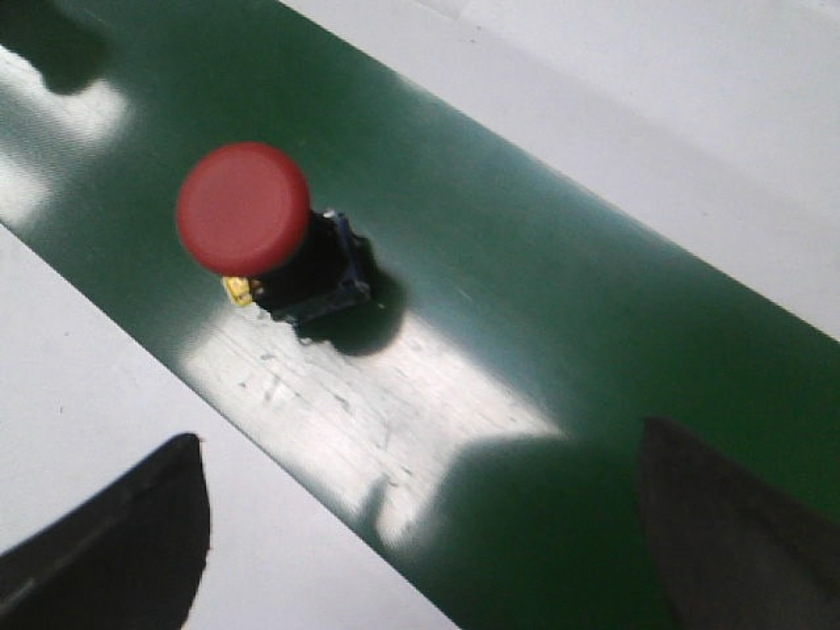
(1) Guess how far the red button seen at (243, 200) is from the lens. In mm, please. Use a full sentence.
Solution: The camera is separated from the red button seen at (243, 200) by 165 mm.
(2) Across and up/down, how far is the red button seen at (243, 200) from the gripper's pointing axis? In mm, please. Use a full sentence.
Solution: In the gripper frame, pointing the fingers straight at the red button seen at (243, 200) calls for a shift of 47 mm left and 37 mm up.
